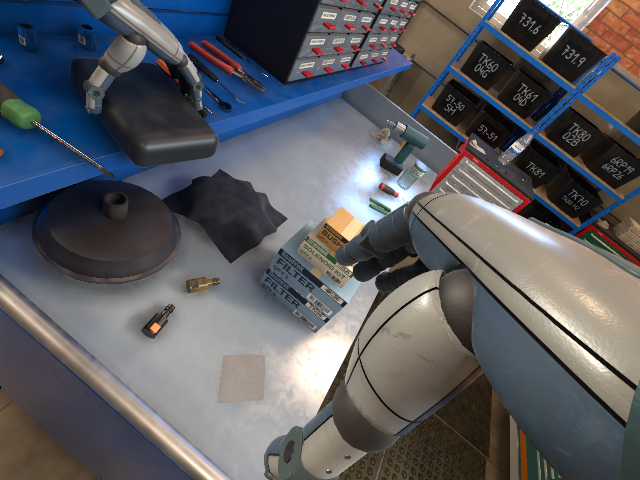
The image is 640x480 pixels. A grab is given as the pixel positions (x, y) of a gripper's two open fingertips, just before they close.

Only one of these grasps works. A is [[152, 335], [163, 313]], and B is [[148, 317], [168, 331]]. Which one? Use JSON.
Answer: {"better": "B", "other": "too_narrow"}

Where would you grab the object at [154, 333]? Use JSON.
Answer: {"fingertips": [[150, 314], [171, 328]]}

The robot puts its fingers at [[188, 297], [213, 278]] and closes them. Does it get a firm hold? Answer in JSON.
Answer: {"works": true}

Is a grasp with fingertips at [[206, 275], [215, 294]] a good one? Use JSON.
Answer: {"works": true}

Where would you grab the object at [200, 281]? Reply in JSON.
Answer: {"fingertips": [[198, 275], [202, 299]]}

